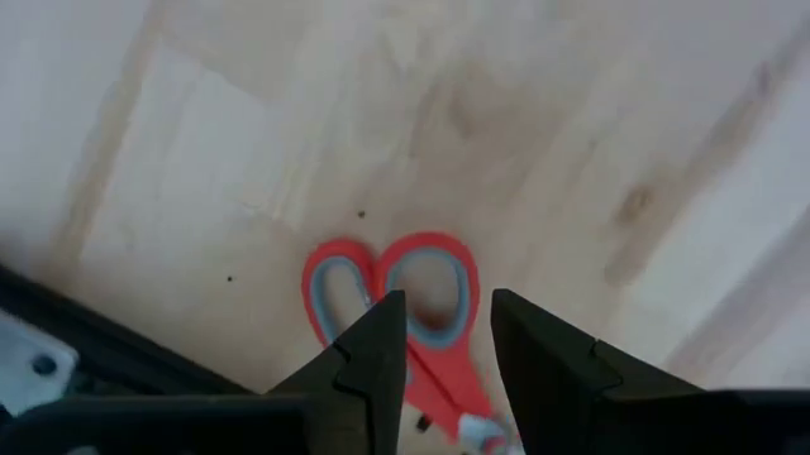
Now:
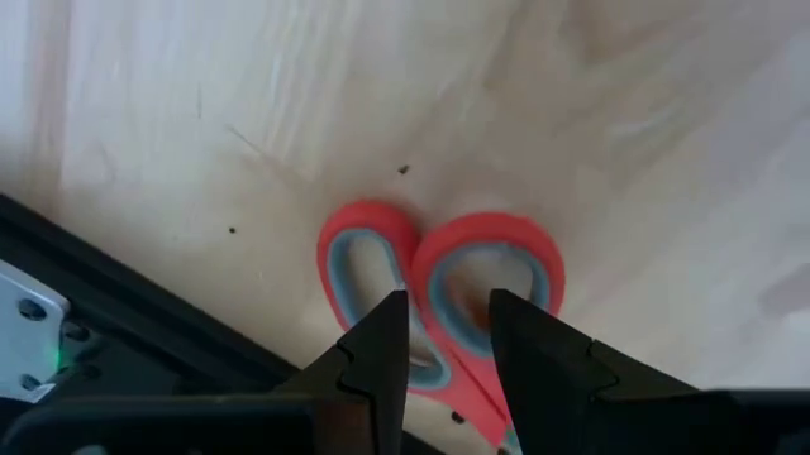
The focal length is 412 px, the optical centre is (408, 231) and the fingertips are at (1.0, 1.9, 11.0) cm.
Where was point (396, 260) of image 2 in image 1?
[362, 278]
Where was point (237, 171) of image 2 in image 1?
[238, 230]
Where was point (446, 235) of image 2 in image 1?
[394, 252]
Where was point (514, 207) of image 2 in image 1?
[439, 228]
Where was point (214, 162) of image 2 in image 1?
[220, 224]
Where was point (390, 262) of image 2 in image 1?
[356, 280]
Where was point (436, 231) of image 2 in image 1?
[388, 251]
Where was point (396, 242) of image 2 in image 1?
[361, 263]
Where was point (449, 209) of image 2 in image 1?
[395, 235]
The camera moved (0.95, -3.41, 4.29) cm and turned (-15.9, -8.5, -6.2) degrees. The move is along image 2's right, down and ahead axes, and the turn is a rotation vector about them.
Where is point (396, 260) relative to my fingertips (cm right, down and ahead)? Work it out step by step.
In image 1: (362, 278)
Lens distortion: small
Without the rotation = (362, 278) rotated by (15.9, 8.5, 6.2) degrees = (425, 161)
Shift in y = 161 - 260 = -99 px
Pixels from centre = 161 - 231 = -70 px
Depth = (focal length × move down - pixels from centre × move ahead) / shift = (412 × (-3.41) - (-70) × 4.29) / (-99) = (-1404.92 - (-300.3)) / (-99) = -1104.62 / (-99) = 11.2 cm
Right of the camera = (x - centre x) × depth / focal length = (396 - 408) × 11.2 / 412 = -0.3 cm
Down from the camera = (y - centre y) × depth / focal length = (260 - 231) × 11.2 / 412 = 0.8 cm
From the fingertips = (right, down, depth) - fingertips = (-0.3, 0.8, 11.2) - (1.0, 1.9, 11.0) = (-1.3, -1.1, 0.2) cm
Between the fingers? maybe
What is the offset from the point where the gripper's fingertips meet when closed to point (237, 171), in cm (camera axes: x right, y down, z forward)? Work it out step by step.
In image 1: (238, 230)
Lens distortion: small
Without the rotation = (238, 230) rotated by (15.9, 8.5, 6.2) degrees = (307, 100)
Shift in y = 100 - 171 = -71 px
Pixels from centre = 100 - 231 = -131 px
Depth = (focal length × move down - pixels from centre × move ahead) / shift = (412 × (-3.41) - (-131) × 4.29) / (-71) = (-1404.92 - (-561.99)) / (-71) = -842.93 / (-71) = 11.9 cm
Right of the camera = (x - centre x) × depth / focal length = (237 - 408) × 11.9 / 412 = -4.9 cm
Down from the camera = (y - centre y) × depth / focal length = (171 - 231) × 11.9 / 412 = -1.7 cm
From the fingertips = (right, down, depth) - fingertips = (-4.9, -1.7, 11.9) - (1.0, 1.9, 11.0) = (-5.9, -3.6, 0.9) cm
Between the fingers? no
